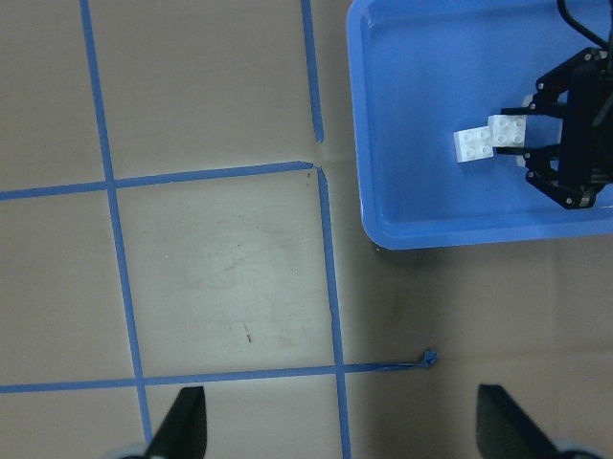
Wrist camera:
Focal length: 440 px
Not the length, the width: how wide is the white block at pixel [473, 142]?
I'd say 1.4in.
